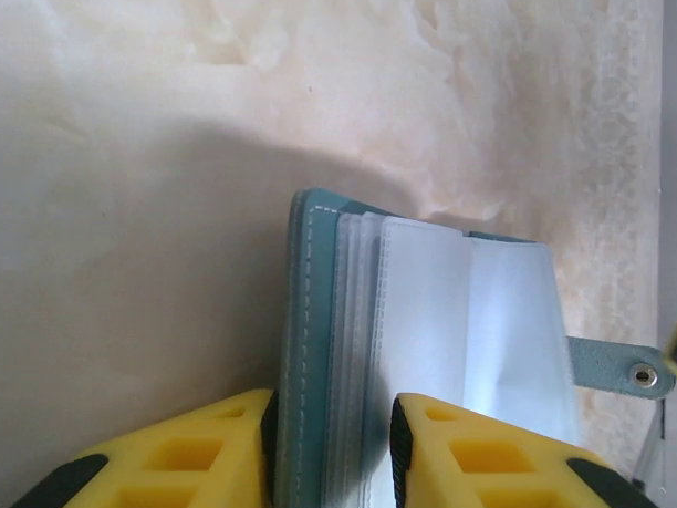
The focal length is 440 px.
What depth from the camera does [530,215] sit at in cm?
21.9

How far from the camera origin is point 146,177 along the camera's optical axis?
0.258 feet

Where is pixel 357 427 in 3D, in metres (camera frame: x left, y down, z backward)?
(-0.004, 0.035, -0.087)

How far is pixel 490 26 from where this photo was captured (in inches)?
7.07

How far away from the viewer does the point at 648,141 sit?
0.469 metres

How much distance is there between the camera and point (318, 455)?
0.266 feet

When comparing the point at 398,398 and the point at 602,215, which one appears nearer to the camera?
the point at 398,398

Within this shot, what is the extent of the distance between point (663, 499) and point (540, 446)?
2.627 feet

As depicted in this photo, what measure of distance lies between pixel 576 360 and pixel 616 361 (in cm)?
1.5

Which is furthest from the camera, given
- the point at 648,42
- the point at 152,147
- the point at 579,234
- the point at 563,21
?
the point at 648,42

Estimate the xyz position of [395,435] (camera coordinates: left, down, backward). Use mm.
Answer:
(-11, 37, -87)

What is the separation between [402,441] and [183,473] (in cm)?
4.1

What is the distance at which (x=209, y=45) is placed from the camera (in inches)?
3.43

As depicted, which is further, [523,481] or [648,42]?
[648,42]

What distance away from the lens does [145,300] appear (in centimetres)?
7.9

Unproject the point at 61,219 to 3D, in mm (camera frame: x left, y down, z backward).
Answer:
(45, -6, -69)

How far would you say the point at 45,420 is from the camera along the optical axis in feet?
0.224

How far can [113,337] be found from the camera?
0.248 feet

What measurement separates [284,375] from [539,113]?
0.208m

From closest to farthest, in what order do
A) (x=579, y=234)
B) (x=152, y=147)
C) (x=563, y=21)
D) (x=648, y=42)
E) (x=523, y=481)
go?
(x=523, y=481) → (x=152, y=147) → (x=563, y=21) → (x=579, y=234) → (x=648, y=42)

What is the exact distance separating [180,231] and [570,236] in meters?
0.255

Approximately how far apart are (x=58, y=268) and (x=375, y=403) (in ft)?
0.210

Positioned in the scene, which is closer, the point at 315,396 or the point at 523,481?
the point at 523,481
